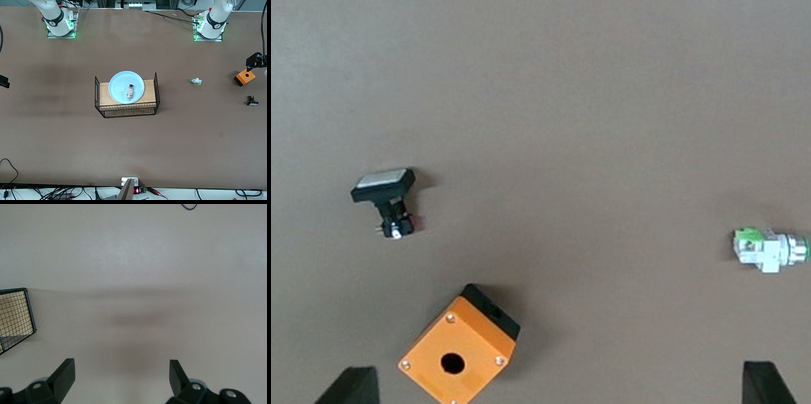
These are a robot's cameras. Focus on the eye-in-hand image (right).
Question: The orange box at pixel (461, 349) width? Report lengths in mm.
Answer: 94mm.

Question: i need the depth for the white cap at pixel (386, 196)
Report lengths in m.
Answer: 0.55m.

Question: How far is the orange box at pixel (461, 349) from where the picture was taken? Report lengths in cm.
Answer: 54cm.

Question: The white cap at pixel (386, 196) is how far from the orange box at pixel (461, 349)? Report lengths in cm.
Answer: 15cm.

